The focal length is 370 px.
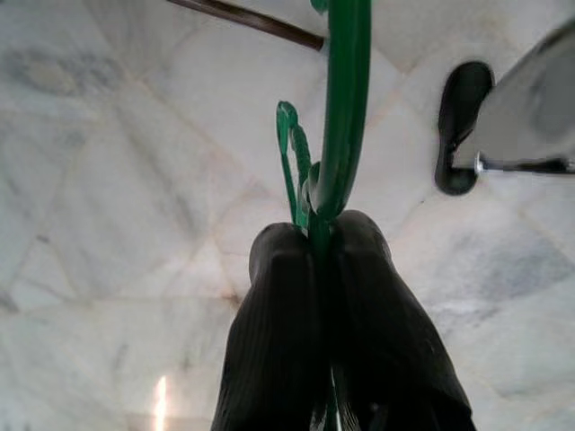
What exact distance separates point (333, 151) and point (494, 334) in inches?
28.67

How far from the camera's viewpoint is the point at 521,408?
68.7 cm

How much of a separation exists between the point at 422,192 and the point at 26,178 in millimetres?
841

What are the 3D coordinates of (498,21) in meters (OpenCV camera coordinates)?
(0.290, -0.272, 0.508)

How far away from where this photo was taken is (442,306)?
659mm

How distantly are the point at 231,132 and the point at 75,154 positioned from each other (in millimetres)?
361

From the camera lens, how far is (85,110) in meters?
0.702

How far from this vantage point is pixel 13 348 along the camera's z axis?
3.056ft

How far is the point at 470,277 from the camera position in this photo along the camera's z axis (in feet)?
2.060

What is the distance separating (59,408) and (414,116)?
110.8 centimetres

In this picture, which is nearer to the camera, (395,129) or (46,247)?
(395,129)

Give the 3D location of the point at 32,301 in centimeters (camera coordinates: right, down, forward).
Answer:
(-63.7, 21.2, 88.5)

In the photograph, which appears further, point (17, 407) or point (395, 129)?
point (17, 407)

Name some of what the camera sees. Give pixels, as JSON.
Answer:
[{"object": "green hanger", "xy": [344, 108]}]

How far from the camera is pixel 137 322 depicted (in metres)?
0.824

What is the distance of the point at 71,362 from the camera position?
2.957 feet

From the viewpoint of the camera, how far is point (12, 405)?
981 mm

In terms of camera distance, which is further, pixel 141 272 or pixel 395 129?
pixel 141 272
